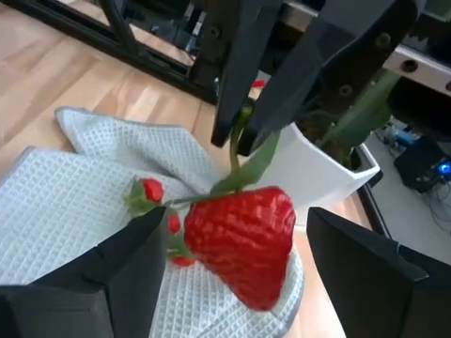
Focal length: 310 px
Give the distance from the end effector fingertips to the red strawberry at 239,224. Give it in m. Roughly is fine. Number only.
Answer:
0.03
